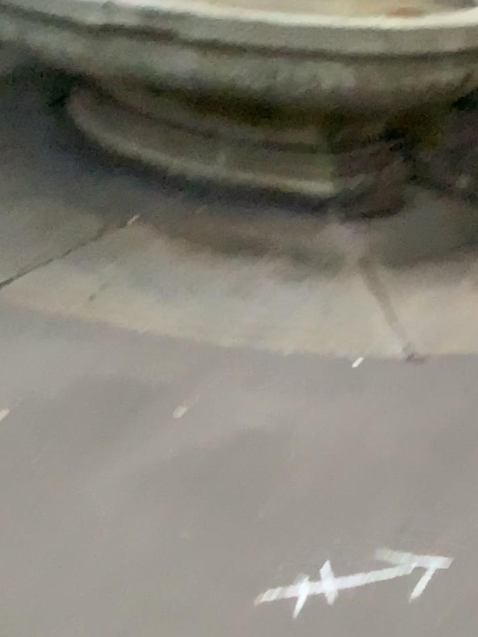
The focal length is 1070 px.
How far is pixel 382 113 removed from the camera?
3.82 m

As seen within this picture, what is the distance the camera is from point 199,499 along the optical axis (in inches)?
97.5

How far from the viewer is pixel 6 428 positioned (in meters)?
2.74

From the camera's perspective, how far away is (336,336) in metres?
3.30

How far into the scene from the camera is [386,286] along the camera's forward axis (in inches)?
144

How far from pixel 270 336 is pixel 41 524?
1.13m

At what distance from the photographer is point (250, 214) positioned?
4211mm

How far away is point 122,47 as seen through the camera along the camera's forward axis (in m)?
3.71

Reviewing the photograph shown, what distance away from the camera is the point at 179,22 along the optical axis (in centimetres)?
356

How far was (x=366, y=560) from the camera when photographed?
228cm

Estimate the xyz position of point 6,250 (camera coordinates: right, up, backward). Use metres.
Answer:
(-0.82, 0.24, -3.83)

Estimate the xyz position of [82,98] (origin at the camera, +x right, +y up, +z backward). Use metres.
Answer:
(-0.67, 0.95, -4.75)

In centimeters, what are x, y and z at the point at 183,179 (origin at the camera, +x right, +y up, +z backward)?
(-23, 58, -453)
